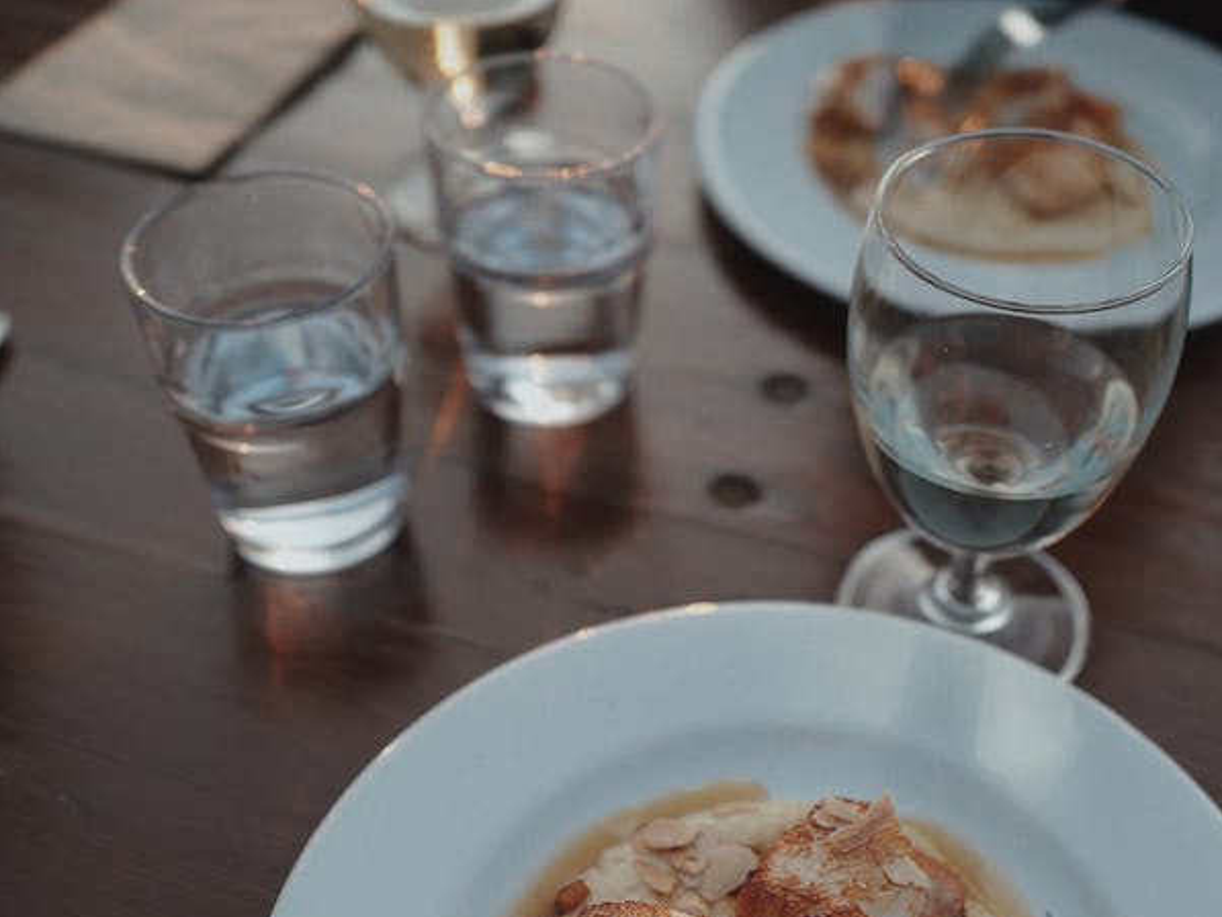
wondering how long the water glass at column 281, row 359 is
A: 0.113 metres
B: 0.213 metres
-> A: 0.113 metres
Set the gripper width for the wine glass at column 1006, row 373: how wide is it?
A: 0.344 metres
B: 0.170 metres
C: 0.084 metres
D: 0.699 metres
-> C: 0.084 metres
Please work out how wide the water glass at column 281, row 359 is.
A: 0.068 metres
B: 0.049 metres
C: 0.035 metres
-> A: 0.068 metres
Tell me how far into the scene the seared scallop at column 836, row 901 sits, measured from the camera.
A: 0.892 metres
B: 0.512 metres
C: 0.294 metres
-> B: 0.512 metres
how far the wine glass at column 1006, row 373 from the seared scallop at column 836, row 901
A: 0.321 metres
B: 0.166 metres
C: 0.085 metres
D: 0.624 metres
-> B: 0.166 metres
